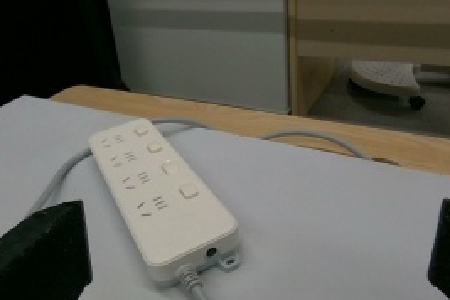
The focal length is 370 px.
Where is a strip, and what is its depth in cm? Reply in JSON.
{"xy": [160, 196], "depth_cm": 29.6}
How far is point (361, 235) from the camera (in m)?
0.277
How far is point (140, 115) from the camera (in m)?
0.530
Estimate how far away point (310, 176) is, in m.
0.342
